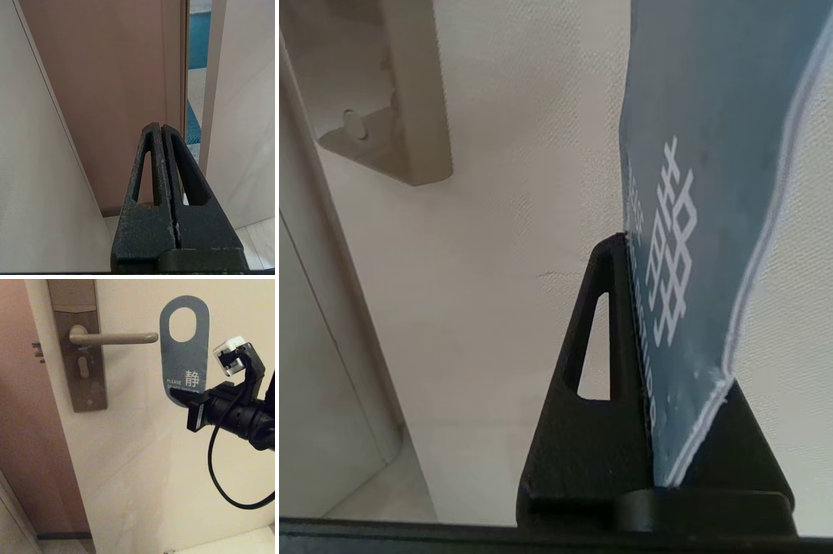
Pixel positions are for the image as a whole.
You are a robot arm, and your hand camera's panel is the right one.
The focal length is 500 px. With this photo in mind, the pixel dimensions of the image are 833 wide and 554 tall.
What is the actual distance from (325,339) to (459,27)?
0.707m

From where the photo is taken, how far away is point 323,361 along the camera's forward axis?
80.2 cm

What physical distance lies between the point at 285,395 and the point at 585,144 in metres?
0.762

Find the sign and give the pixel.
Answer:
(703,177)

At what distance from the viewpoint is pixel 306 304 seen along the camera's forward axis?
2.409 ft

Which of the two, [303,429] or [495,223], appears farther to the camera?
[303,429]

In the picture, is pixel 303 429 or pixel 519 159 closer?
pixel 519 159

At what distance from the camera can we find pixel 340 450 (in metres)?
0.914

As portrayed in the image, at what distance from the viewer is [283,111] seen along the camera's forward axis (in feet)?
1.976

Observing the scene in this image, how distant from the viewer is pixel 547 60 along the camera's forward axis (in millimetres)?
169

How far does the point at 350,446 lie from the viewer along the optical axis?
93.1 cm

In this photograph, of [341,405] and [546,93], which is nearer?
[546,93]

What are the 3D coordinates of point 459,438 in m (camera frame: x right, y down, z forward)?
(-0.072, 0.122, 0.381)

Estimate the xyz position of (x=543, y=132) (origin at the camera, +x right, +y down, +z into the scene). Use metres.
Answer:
(-0.004, -0.054, 0.187)

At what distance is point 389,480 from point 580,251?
0.936 m

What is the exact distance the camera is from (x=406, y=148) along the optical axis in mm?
215

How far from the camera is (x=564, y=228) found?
0.685 feet

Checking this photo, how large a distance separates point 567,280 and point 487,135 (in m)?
0.071
